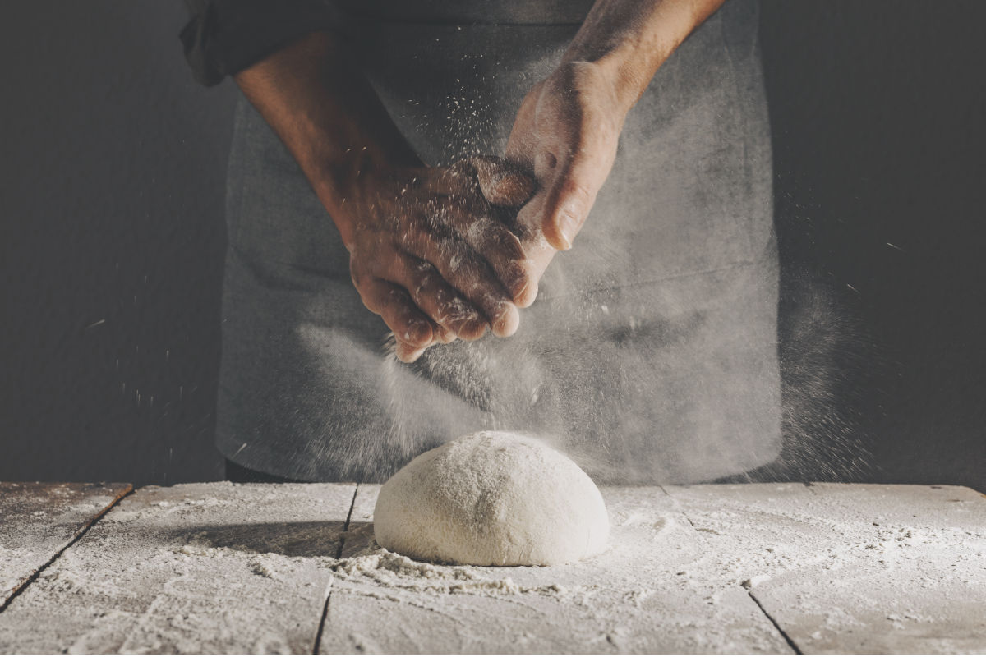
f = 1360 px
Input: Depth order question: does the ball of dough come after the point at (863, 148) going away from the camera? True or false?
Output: False.
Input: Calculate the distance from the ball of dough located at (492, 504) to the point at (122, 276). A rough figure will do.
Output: 0.6 m.
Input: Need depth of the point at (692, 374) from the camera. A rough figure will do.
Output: 1.4 m.
